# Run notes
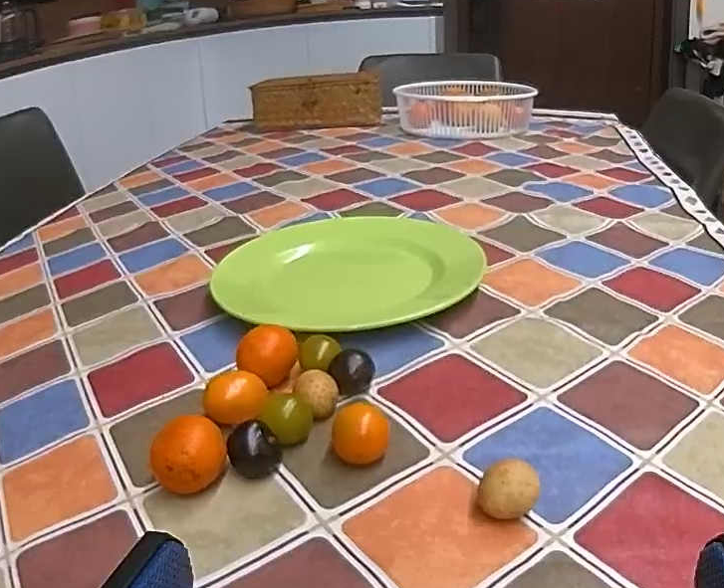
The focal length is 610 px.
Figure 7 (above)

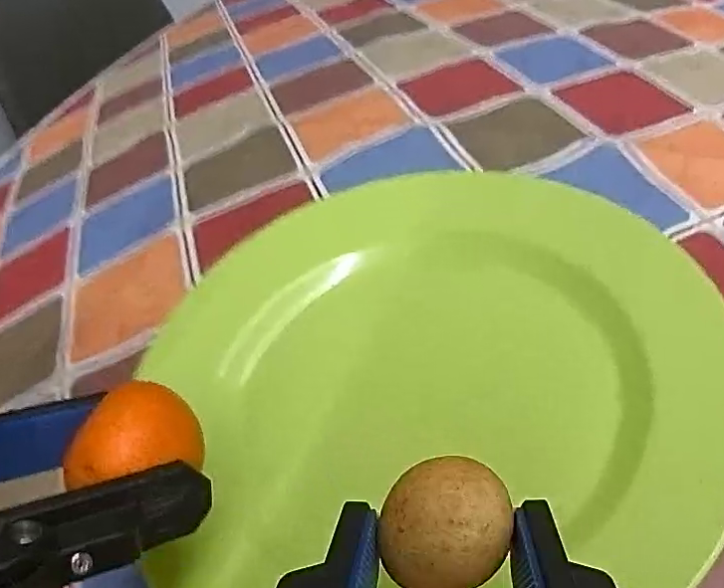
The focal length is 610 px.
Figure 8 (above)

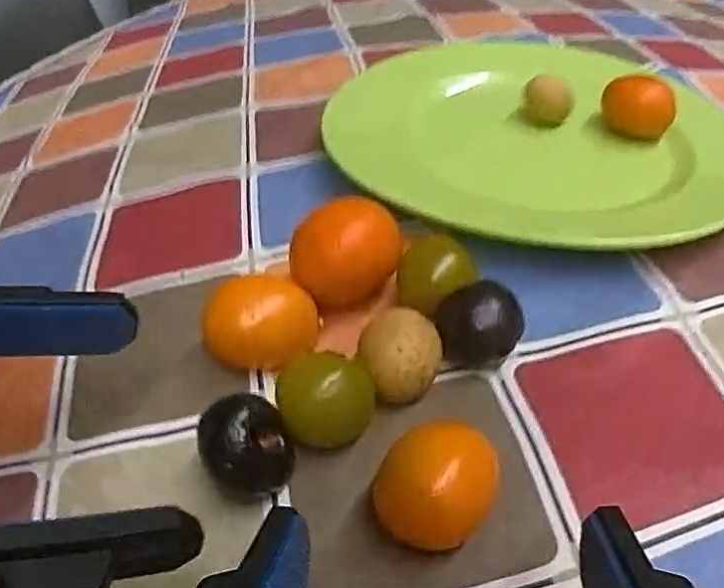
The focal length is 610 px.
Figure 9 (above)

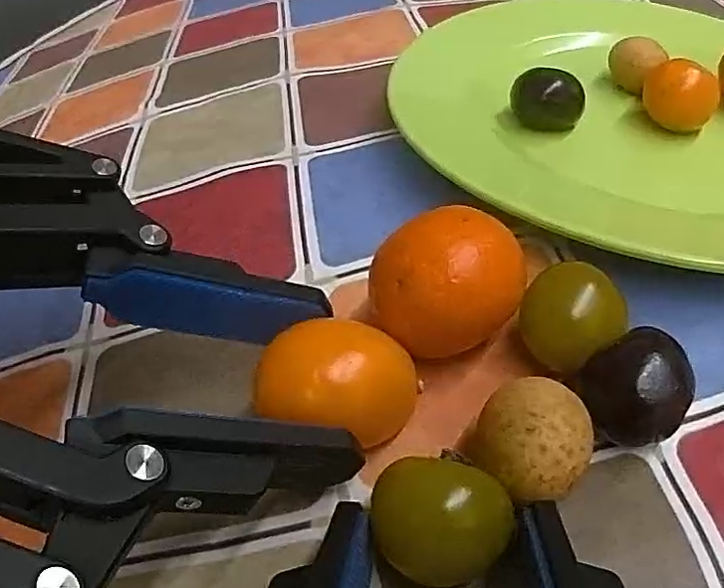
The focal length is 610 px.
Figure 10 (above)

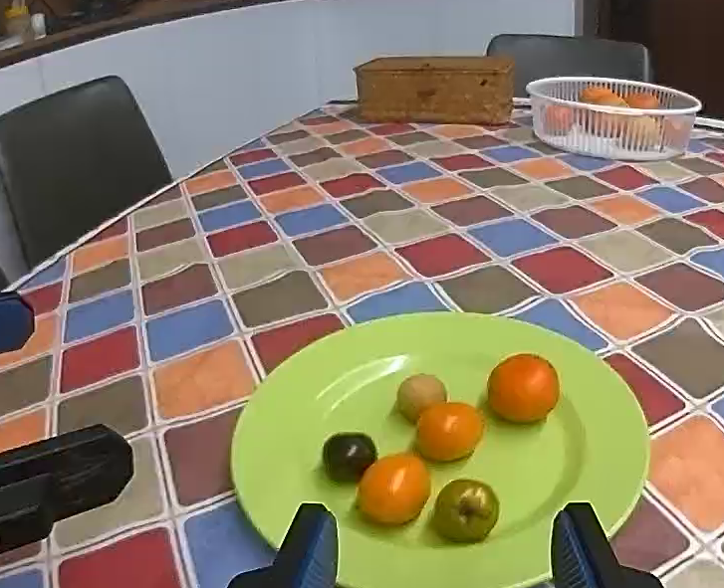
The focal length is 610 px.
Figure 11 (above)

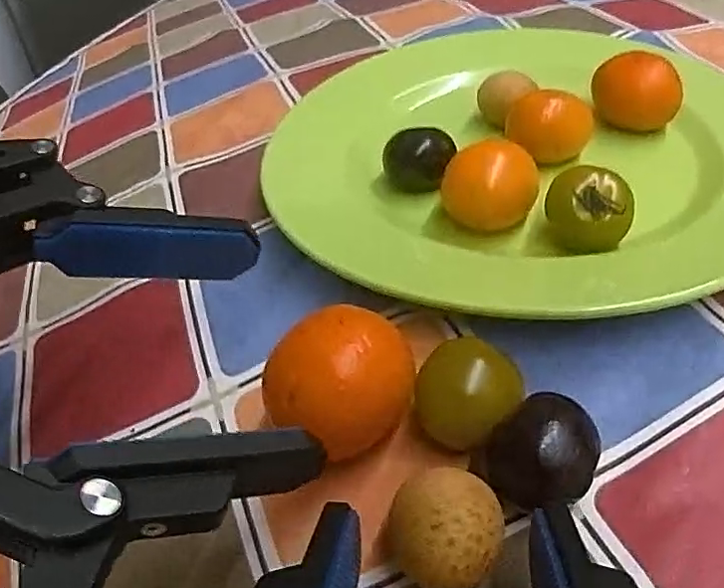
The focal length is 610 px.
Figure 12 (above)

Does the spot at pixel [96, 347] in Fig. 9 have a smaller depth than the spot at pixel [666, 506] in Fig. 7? Yes.
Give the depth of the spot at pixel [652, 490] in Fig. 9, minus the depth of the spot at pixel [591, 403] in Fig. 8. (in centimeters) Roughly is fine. -4 centimeters.
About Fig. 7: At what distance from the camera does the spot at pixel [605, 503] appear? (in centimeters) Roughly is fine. About 26 centimeters.
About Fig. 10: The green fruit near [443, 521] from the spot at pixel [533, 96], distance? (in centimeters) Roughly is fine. About 16 centimeters.
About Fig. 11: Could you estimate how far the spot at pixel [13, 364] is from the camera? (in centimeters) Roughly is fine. About 45 centimeters.
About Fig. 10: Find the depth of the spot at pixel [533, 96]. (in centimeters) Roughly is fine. About 21 centimeters.
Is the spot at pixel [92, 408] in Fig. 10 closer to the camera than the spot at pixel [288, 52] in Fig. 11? Yes.
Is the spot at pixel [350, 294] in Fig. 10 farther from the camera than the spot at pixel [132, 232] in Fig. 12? Yes.
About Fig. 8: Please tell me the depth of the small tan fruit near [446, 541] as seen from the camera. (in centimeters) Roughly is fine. About 11 centimeters.
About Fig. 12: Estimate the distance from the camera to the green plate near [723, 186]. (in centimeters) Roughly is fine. About 20 centimeters.
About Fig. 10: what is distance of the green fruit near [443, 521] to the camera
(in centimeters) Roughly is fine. About 10 centimeters.
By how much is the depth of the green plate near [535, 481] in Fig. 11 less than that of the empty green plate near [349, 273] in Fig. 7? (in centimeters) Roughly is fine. 22 centimeters.
